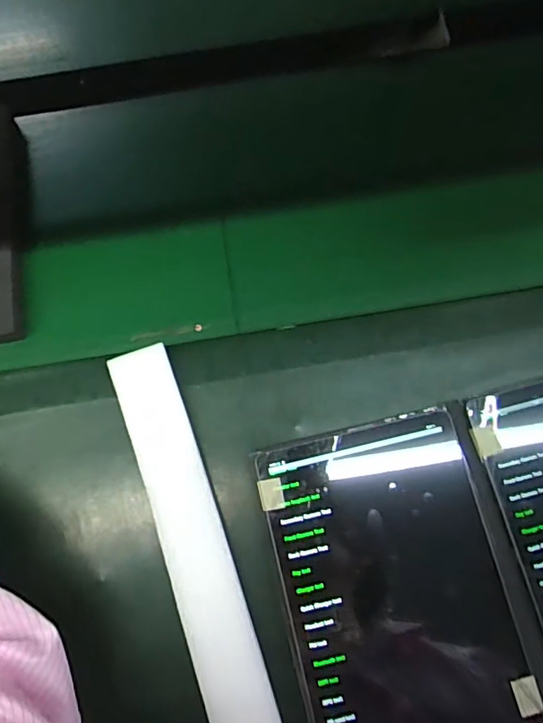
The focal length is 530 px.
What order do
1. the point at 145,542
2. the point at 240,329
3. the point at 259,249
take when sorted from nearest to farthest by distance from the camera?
the point at 145,542, the point at 240,329, the point at 259,249

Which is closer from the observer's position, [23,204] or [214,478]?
[214,478]

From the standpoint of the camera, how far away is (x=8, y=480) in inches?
19.14

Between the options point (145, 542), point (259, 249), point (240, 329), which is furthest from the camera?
point (259, 249)

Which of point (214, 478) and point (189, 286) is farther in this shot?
point (189, 286)

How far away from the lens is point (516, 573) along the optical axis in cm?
41.2

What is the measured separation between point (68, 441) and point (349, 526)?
10.40 inches

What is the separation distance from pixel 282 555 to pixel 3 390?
0.299m

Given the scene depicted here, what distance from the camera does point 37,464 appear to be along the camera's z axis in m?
0.489

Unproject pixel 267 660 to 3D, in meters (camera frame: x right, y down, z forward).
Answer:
(-0.003, 0.236, 0.430)

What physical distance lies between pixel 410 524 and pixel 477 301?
27.1 centimetres

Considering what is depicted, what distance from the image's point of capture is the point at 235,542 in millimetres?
469

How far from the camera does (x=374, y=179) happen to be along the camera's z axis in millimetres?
642

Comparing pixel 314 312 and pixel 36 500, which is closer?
pixel 36 500

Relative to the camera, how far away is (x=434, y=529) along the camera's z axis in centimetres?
42.6

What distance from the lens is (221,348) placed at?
1.715ft

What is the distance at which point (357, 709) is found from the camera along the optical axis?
1.284 feet

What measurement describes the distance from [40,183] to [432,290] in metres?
0.462

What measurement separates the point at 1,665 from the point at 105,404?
0.712ft

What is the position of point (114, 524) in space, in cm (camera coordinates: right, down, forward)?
(-13.9, 14.3, 47.0)

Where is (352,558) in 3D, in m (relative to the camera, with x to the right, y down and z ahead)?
(0.063, 0.154, 0.424)

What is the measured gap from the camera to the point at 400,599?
1.363 feet

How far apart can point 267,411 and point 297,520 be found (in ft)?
0.356
